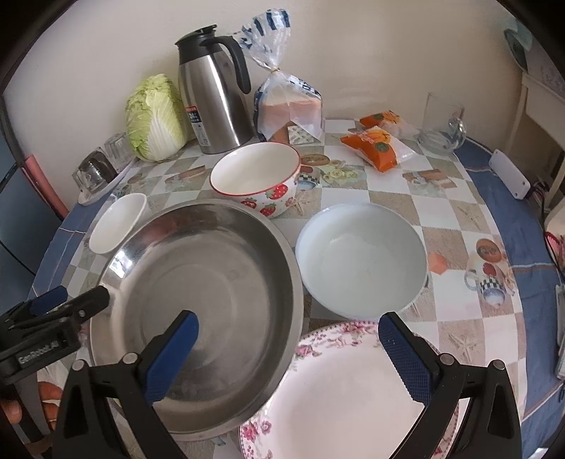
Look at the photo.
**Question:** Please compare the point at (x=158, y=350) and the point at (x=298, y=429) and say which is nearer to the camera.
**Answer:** the point at (x=158, y=350)

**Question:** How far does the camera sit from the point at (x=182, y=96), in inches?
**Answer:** 12.5 inches

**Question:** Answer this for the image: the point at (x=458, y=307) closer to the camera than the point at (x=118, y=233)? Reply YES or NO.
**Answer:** YES

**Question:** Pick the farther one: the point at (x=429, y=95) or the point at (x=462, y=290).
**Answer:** the point at (x=429, y=95)

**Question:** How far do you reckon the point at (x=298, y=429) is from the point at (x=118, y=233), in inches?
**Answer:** 14.7 inches

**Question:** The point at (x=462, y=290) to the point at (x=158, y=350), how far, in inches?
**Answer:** 10.8 inches

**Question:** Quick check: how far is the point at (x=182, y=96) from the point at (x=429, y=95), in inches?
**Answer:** 19.3 inches

